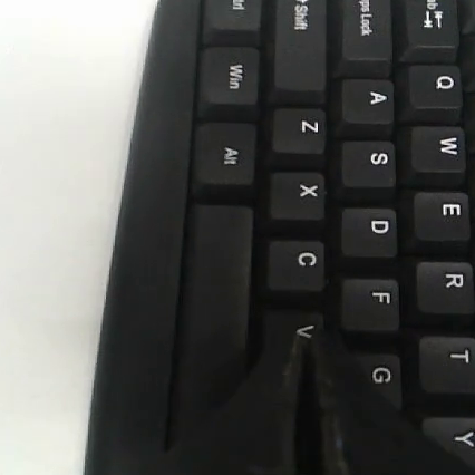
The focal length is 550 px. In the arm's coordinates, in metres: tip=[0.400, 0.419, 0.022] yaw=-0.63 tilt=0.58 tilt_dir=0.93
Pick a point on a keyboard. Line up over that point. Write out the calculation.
Keyboard: pixel (407, 178)
Spot straight below the gripper: (304, 397)
Error right in the image ≈ 0.027 m
Error up in the image ≈ 0.056 m
Image right, in the arm's axes = (cos(yaw), sin(yaw)) = (cos(-0.63), sin(-0.63)) = (0.808, -0.589)
Image up, in the arm's axes = (-sin(yaw), cos(yaw)) = (0.589, 0.808)
Move = error right × image right + error up × image up = 0.027 × (0.808, -0.589) + 0.056 × (0.589, 0.808) = (0.055, 0.029) m
New position = tip + move = (0.400, 0.419) + (0.055, 0.029) = (0.455, 0.448) m
Length of the move = √(0.055² + 0.029²) = 0.062 m
Lined up to begin with (within 0.02 m)? 0.062 ≥ 0.02, so no
